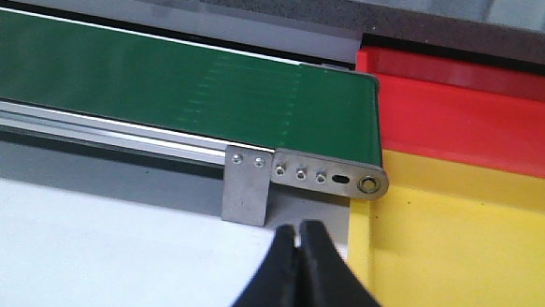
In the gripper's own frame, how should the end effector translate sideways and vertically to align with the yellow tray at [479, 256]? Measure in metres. Right: 0.135 m and down: 0.140 m
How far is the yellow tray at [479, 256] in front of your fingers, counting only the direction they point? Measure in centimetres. 20.0 cm
